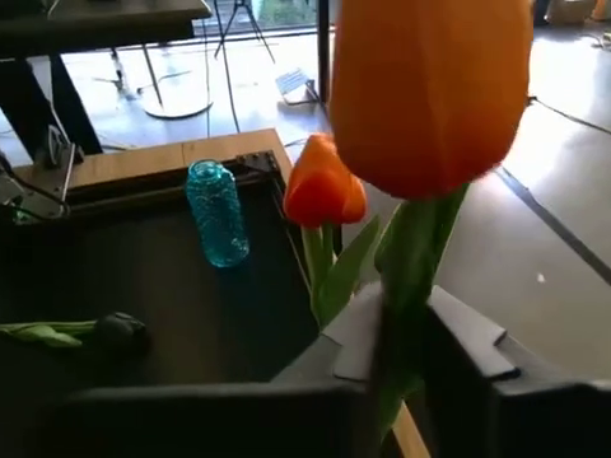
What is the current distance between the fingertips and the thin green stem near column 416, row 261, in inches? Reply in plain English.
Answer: Straight-line range from the fingertips to the thin green stem near column 416, row 261: 1.0 inches.
